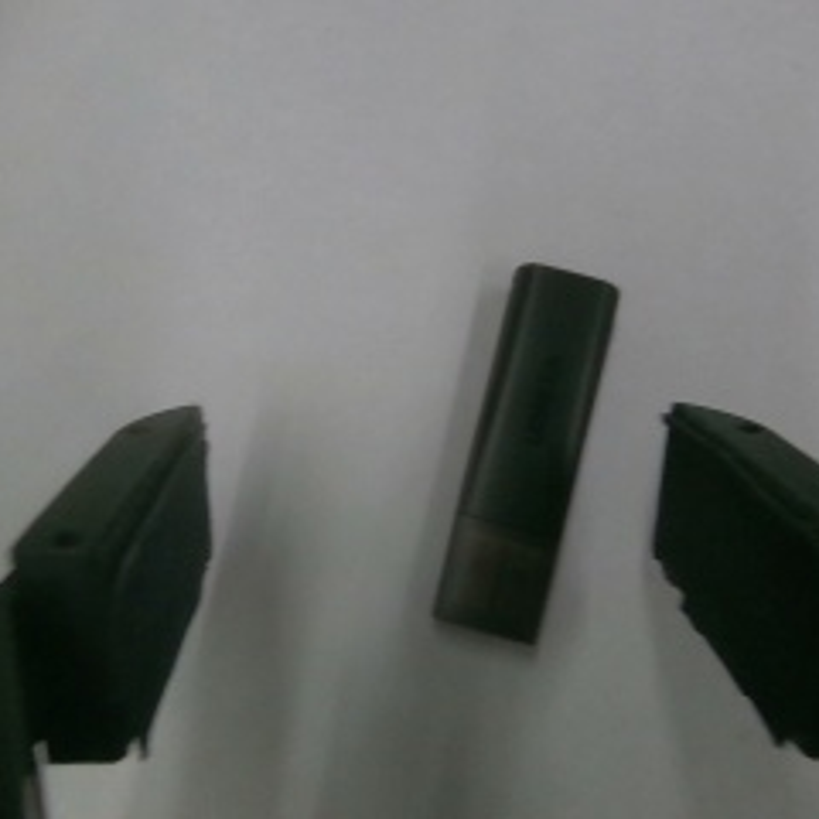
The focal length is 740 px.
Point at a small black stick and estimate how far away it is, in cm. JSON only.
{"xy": [527, 452], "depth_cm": 12.0}
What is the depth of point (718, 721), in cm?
11.4
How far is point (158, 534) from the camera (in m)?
0.08
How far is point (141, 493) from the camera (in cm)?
7.5
